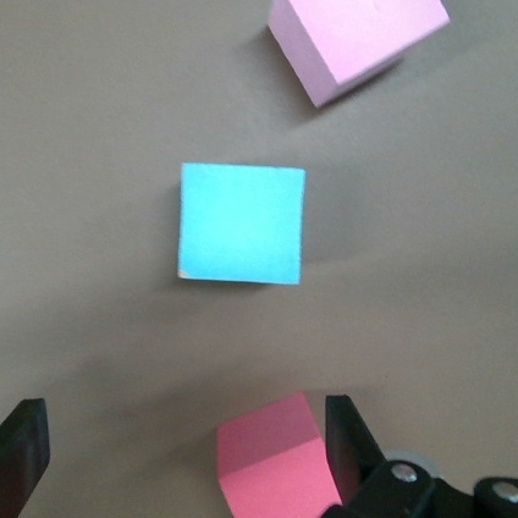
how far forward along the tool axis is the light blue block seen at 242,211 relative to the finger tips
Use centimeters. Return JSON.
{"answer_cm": 7.9}
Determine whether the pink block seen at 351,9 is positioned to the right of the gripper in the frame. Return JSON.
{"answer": true}
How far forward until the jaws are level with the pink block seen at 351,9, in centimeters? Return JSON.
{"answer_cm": 8.0}
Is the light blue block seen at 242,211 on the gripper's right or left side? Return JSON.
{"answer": "right"}
